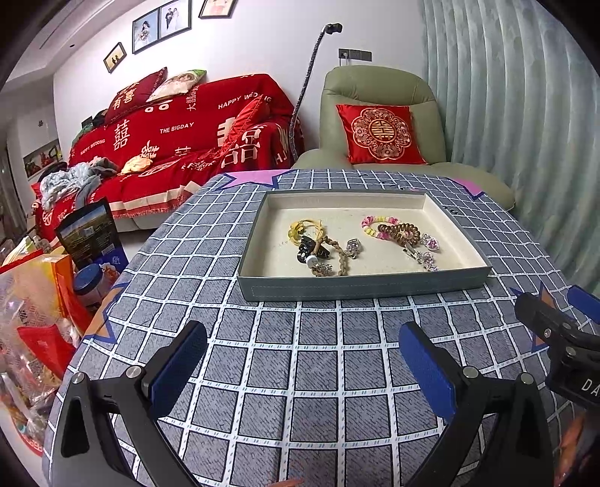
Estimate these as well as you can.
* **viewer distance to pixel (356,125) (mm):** 994
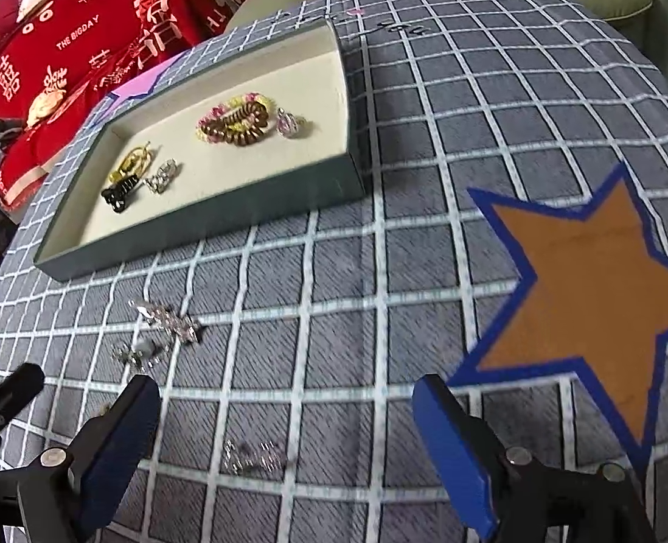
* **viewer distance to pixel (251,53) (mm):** 315
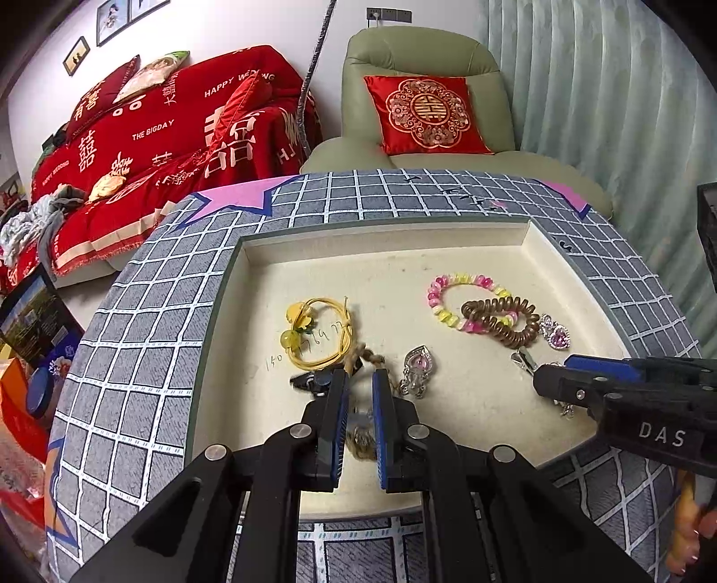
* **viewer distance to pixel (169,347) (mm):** 183
